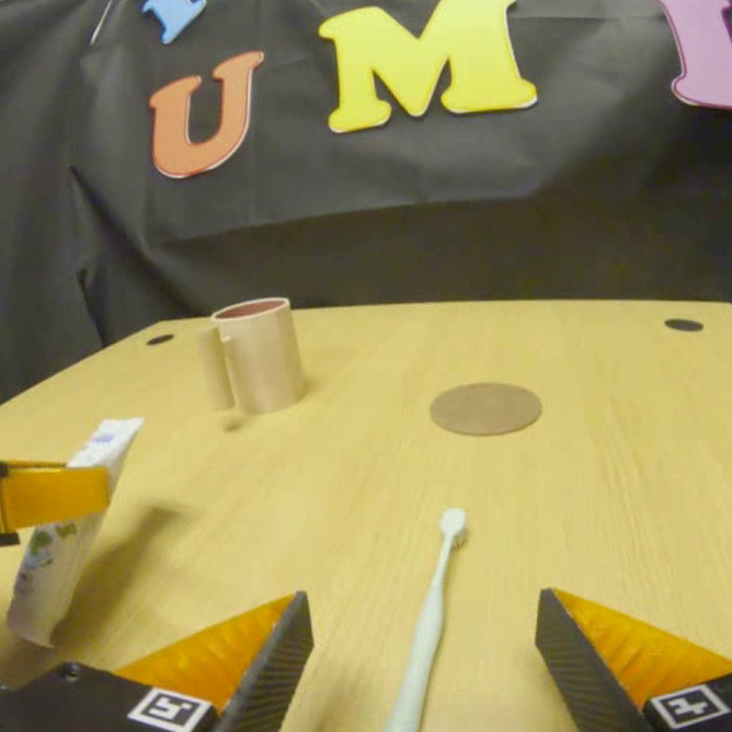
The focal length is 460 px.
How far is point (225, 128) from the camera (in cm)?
72.4
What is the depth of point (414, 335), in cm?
61.1
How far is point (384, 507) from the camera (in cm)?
28.7
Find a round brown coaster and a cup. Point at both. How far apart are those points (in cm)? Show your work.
Round brown coaster: at (484, 408), depth ~ 40.0 cm
Cup: at (248, 344), depth ~ 38.9 cm
Gap across the image ~ 22.1 cm
Depth gap = 40.0 - 38.9 = 1.1 cm
Distance = sqrt(gap across the image**2 + depth gap**2) = sqrt(22.1**2 + 1.1**2) = 22.1 cm
